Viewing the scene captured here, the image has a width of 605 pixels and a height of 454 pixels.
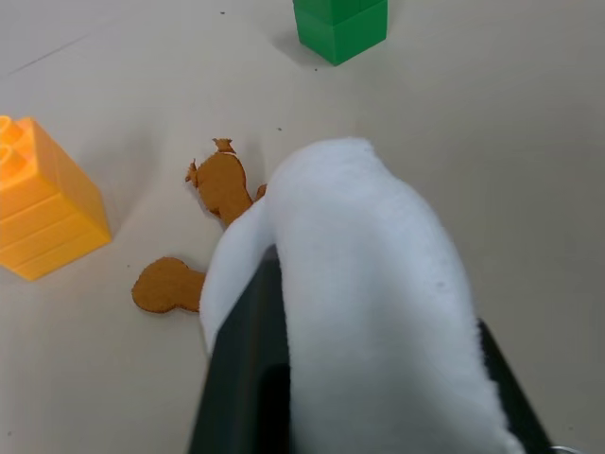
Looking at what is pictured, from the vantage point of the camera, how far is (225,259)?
0.10 metres

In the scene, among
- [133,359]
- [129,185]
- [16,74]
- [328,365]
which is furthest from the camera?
[16,74]

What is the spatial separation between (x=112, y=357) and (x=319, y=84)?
147 mm

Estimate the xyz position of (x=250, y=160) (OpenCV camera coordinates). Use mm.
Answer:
(-22, -29, 160)

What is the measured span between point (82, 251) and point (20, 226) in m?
0.03

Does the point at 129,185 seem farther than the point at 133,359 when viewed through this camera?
Yes

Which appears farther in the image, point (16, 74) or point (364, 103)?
point (16, 74)

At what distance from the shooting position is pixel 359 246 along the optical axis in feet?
0.21

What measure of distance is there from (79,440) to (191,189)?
94mm

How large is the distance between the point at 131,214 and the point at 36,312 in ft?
0.16

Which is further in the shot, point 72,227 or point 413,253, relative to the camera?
point 72,227

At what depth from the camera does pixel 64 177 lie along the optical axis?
0.13 meters

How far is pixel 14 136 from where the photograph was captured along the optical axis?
0.12 metres

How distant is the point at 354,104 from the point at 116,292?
0.13 metres

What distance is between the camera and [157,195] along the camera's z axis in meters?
0.16

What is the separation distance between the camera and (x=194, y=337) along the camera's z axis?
0.12 metres

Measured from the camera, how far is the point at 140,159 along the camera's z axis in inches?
6.74

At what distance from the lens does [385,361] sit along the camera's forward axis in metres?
0.06

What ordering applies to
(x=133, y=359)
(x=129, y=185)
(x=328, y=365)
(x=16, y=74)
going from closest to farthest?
(x=328, y=365) → (x=133, y=359) → (x=129, y=185) → (x=16, y=74)

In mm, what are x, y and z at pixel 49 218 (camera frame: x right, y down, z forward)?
(-84, -3, 123)

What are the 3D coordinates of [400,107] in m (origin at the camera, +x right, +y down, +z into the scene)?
(0.044, -0.054, 0.166)

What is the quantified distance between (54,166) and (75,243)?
0.03 metres

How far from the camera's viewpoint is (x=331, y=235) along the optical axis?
0.217 feet
